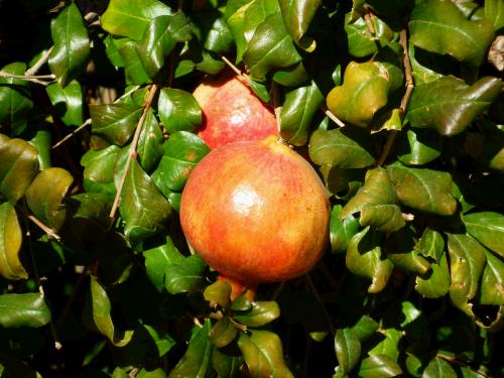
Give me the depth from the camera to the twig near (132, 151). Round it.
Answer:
55 centimetres or so.
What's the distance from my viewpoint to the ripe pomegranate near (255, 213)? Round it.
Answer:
I'd say 50 centimetres.
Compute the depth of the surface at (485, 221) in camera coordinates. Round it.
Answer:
Somewhere near 55 centimetres.
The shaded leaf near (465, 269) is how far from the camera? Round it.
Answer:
53 centimetres, roughly.
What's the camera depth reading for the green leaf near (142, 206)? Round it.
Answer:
It's roughly 54 centimetres from the lens.
